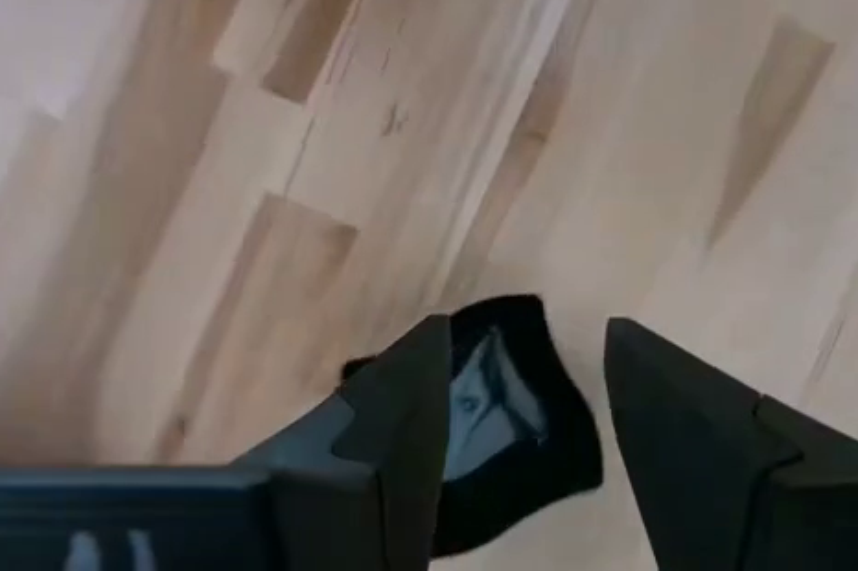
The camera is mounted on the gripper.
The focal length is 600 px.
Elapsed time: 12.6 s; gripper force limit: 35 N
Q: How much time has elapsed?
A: The elapsed time is 12.6 s.
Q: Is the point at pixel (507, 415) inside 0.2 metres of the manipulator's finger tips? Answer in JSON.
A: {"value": true}
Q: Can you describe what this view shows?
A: The camera looks down at a light wooden surface with darker streaks and patches in the grain. Two dark gripper fingers reach in from the bottom of the view. Near them lies a black item, possibly cloth, with a grey patch in its middle.
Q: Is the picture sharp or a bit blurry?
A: A bit blurry
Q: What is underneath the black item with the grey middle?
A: A light wooden surface
